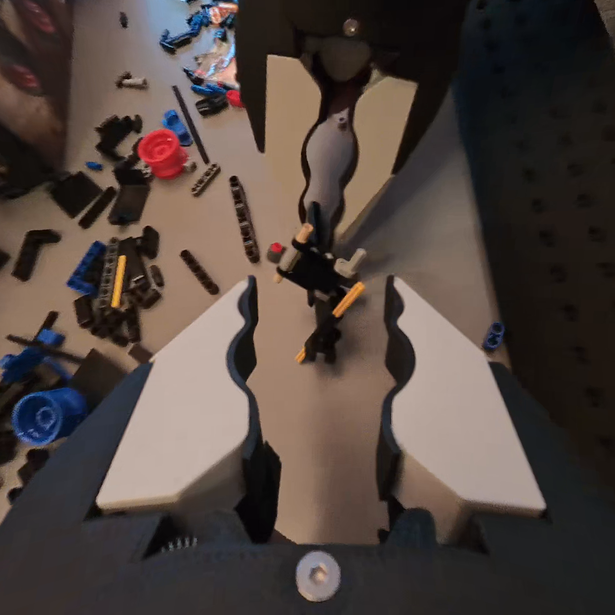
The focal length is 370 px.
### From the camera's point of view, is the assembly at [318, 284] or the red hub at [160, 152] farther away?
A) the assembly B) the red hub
B

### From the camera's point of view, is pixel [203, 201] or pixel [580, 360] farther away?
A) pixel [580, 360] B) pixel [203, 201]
B

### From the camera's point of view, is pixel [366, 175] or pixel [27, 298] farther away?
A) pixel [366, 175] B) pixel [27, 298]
B

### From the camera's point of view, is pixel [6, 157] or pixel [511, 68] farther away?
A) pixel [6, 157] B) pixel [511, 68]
A

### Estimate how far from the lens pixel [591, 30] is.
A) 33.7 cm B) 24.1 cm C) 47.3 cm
B

